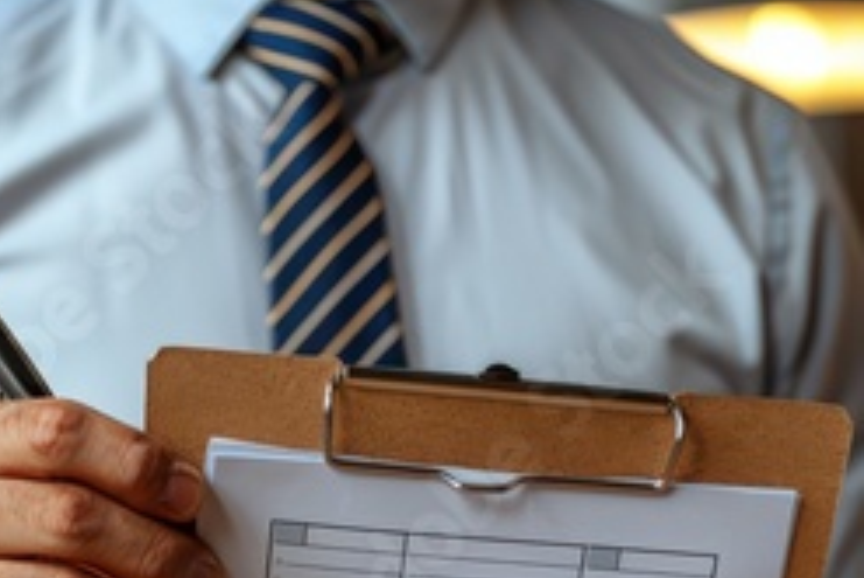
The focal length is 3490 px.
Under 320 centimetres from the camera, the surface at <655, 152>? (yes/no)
Yes.

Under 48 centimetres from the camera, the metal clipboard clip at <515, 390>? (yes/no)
No.

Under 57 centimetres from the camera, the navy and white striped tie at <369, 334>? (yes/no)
No.

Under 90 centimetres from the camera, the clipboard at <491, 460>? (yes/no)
No.

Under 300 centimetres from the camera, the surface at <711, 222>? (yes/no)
Yes.

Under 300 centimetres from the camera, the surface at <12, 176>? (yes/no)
Yes.

